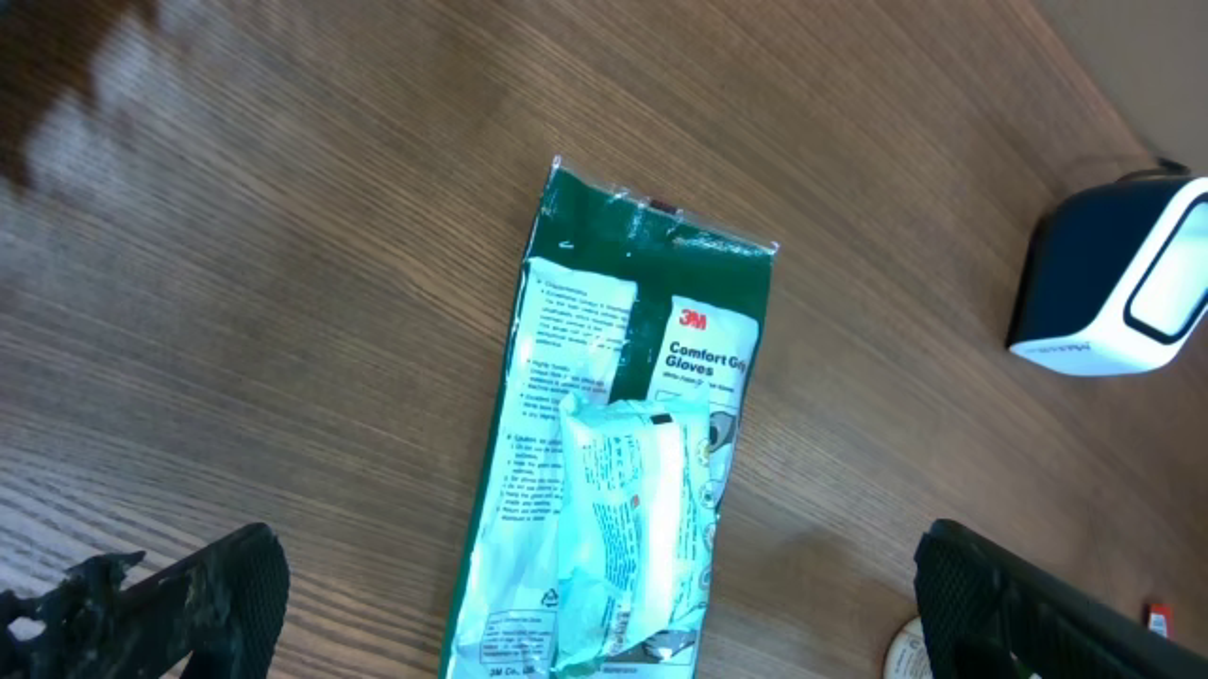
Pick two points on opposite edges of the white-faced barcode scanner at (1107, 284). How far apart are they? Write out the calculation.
Actual span ≈ 12.1 cm
Edges: (1107, 185), (1107, 374)
Span in the image = 374 - 185 = 189 px
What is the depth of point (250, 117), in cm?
23.5
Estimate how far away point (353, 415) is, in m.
0.254
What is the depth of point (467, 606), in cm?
26.1
